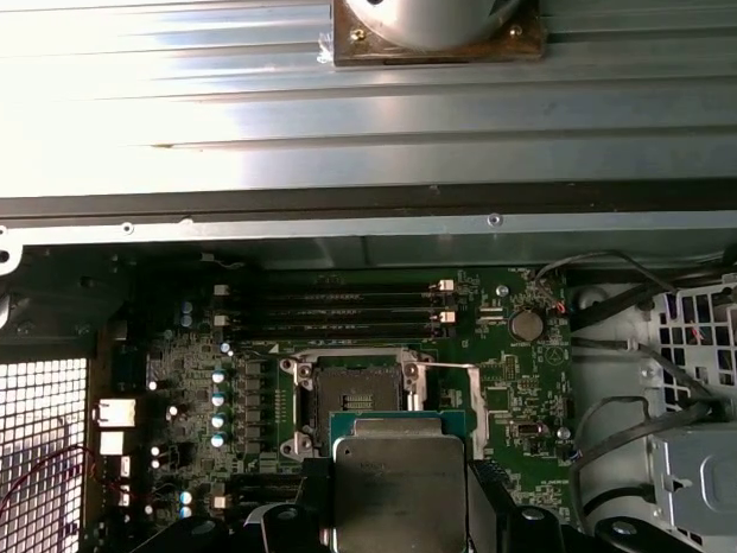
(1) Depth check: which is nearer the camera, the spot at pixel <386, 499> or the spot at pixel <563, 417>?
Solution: the spot at pixel <386, 499>
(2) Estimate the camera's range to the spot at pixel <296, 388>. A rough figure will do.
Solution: 12 inches
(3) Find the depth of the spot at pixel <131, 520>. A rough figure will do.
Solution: 12 inches
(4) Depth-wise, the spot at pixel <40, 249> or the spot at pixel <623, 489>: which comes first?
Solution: the spot at pixel <40, 249>
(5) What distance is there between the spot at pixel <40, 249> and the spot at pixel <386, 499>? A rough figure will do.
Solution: 7 inches
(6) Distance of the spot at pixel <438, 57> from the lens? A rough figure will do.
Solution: 14 inches
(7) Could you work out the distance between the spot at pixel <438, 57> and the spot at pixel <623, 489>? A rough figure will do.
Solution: 13 inches
